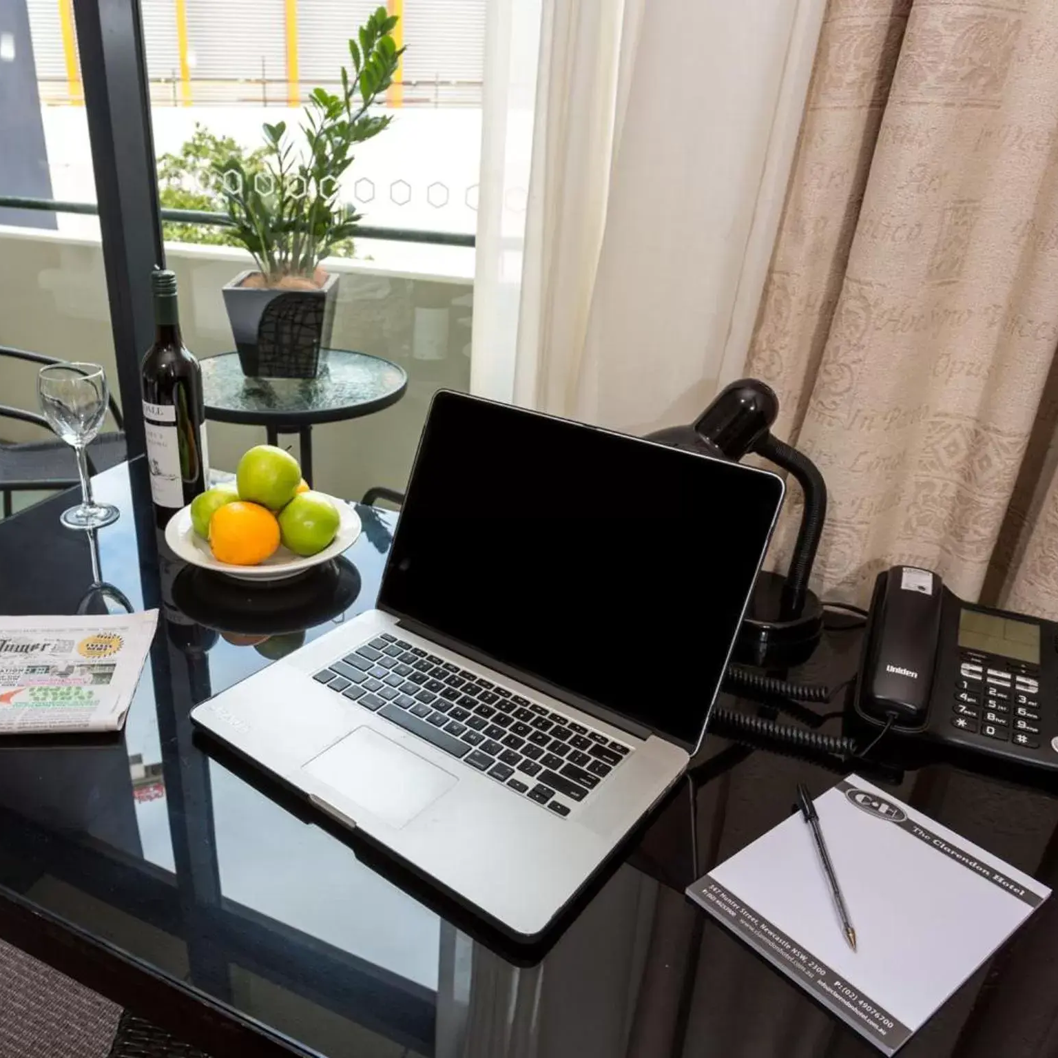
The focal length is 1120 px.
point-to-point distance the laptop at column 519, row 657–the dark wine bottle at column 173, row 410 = 479 mm
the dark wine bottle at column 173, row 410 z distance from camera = 1190 mm
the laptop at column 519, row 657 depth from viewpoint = 941 mm
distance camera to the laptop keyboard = 888 mm
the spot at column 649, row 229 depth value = 1099 mm
